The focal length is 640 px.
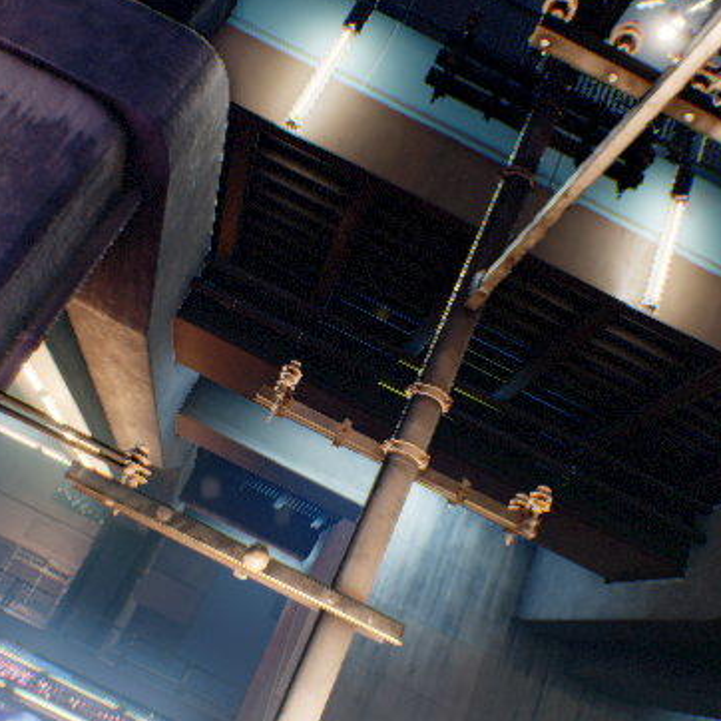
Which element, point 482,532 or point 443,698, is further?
point 482,532

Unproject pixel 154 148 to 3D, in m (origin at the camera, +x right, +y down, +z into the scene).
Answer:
(-2.27, -2.30, 6.89)

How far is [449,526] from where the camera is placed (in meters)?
15.9

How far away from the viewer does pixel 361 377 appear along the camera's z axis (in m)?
10.9

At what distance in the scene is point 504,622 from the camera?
606 inches

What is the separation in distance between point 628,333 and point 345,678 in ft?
31.8

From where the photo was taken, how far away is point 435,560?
50.9 feet

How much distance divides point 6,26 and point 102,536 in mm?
31176

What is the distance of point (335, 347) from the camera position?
34.7 feet

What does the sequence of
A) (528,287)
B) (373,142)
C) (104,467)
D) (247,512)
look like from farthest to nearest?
(247,512) > (104,467) > (528,287) > (373,142)

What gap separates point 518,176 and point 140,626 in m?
52.5

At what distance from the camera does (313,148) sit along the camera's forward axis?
320 inches

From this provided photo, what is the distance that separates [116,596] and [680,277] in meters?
31.9

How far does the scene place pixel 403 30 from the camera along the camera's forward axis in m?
9.16

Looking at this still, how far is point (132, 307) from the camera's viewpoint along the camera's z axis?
895 centimetres

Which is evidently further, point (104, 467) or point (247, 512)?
point (247, 512)

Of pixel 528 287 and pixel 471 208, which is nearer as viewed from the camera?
pixel 471 208

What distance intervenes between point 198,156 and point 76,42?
1716 mm

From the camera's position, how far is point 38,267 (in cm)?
623

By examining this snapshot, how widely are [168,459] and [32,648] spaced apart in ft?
38.3

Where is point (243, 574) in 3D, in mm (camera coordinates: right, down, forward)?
(-665, 1208, 3487)

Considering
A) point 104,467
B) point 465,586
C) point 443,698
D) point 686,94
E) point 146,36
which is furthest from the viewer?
point 104,467

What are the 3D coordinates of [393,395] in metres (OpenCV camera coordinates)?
(0.51, 0.62, 10.90)
